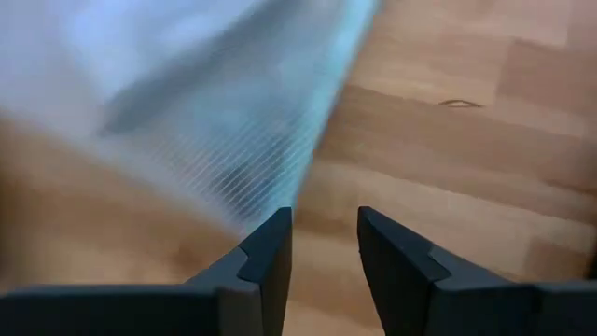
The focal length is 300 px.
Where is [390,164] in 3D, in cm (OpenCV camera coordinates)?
(4.9, -0.2, 16.1)

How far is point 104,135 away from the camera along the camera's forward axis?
0.551 feet

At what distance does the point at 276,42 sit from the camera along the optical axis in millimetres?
156

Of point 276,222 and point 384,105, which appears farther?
point 384,105

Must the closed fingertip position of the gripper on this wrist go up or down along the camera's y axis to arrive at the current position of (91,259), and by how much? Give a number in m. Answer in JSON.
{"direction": "down", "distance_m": 0.034}

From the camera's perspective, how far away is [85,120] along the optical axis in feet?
0.552

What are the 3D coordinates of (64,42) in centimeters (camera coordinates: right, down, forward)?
(-13.0, -7.1, 16.7)

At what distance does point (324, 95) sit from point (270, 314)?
0.388ft

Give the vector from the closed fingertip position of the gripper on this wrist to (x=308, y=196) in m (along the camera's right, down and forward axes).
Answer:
(-0.005, -0.004, 0.056)

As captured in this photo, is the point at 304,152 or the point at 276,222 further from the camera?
the point at 304,152

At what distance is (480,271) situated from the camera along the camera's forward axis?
0.202 ft

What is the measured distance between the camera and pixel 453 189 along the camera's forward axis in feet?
0.520

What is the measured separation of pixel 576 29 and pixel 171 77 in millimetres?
208

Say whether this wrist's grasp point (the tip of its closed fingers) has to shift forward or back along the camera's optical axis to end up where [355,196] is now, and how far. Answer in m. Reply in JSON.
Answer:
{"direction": "forward", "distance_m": 0.054}

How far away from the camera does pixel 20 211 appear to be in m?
0.181

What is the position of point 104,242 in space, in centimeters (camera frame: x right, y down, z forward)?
(-11.3, 4.2, 17.5)

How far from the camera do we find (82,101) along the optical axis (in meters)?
0.168

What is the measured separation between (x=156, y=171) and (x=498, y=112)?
0.184m

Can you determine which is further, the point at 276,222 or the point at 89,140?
the point at 89,140

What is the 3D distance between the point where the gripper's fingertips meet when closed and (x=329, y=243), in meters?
0.061

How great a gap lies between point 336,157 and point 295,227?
44 mm

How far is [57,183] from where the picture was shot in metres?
0.174

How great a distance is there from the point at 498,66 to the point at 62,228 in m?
0.259

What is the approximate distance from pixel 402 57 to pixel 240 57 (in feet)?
0.279

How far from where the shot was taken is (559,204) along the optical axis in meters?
0.154
